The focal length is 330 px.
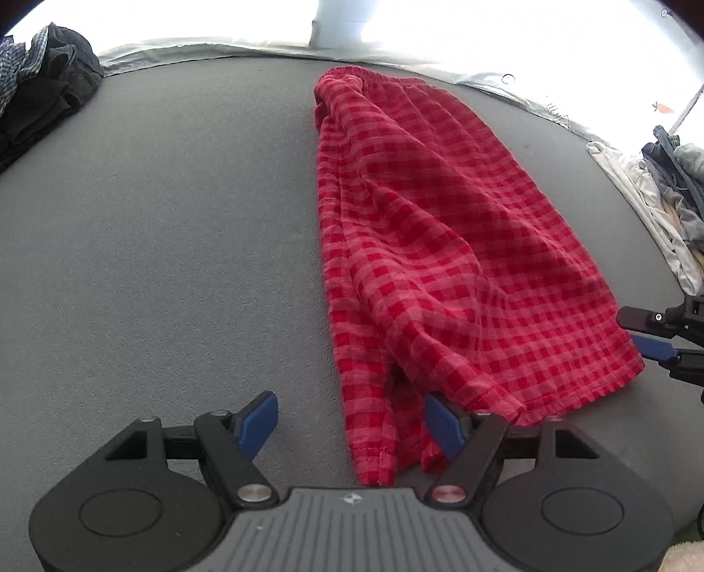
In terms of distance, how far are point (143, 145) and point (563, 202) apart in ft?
1.55

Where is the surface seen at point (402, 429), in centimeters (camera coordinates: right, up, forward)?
(2.4, -5.2, 14.7)

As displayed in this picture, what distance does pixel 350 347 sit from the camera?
157 mm

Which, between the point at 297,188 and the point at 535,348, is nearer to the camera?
the point at 535,348

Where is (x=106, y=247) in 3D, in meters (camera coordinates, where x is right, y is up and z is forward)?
(-0.184, 0.054, 0.193)

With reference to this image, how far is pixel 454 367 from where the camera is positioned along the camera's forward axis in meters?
0.13

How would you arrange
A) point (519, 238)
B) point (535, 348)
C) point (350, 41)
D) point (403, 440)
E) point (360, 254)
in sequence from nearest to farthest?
point (403, 440)
point (360, 254)
point (535, 348)
point (519, 238)
point (350, 41)

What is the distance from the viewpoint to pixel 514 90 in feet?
1.45

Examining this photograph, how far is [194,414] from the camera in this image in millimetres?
156

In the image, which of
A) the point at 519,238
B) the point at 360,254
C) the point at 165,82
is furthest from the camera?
the point at 165,82

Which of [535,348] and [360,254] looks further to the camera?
[535,348]

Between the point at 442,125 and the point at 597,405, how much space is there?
292 mm

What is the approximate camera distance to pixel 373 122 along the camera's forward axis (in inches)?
8.07

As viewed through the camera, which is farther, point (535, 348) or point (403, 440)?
point (535, 348)

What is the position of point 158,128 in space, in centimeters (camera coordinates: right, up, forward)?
(-21.2, 21.0, 27.0)

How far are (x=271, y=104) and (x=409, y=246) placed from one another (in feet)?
0.88

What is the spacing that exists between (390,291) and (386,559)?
119 millimetres

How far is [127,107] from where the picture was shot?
29.3cm

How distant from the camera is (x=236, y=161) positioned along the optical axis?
0.827 feet

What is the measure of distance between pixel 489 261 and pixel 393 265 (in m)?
0.10

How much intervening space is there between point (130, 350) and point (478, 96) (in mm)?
595

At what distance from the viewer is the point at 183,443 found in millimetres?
86

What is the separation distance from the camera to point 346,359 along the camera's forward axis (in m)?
0.15
